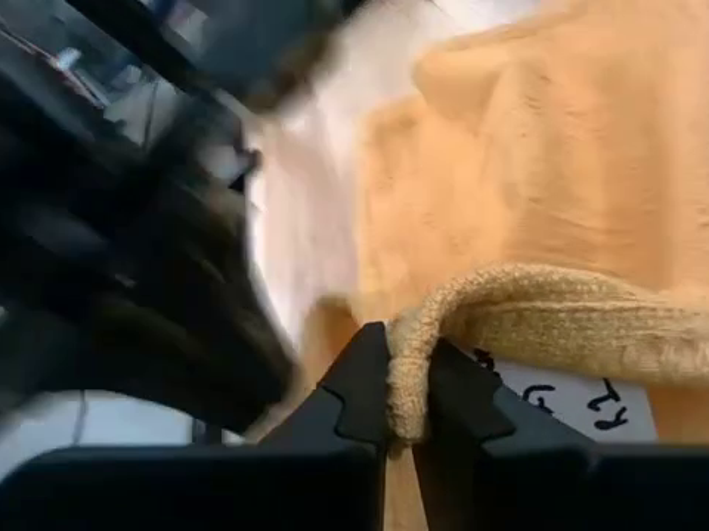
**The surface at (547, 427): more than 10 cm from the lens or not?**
no

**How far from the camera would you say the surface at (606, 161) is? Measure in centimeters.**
Roughly 20.9 cm.

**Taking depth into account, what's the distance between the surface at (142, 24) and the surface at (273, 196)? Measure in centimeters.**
It comes to 22.0 cm.

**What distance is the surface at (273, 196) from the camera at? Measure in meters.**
It's roughly 0.418 m from the lens.

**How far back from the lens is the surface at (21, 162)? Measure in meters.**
0.108 m or so.

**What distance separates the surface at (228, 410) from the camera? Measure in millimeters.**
135 mm from the camera.

